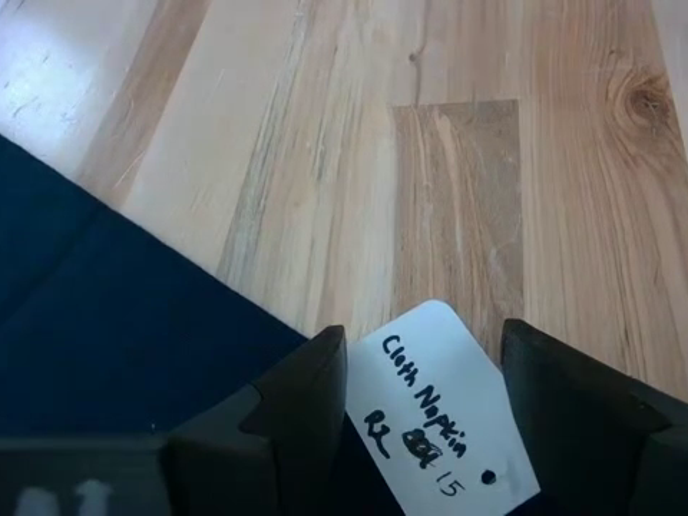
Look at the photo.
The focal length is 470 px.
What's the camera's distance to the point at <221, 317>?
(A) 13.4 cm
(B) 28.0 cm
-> (A) 13.4 cm
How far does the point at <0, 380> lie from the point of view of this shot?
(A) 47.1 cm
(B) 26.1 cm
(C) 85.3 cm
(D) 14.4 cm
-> (D) 14.4 cm
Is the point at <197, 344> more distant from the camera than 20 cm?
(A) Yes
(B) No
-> (B) No
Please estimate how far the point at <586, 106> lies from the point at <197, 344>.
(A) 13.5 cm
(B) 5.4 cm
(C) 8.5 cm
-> (A) 13.5 cm
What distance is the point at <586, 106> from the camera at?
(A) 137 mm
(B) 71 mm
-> (A) 137 mm
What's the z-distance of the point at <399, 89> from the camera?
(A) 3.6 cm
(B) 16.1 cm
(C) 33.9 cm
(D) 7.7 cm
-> (B) 16.1 cm
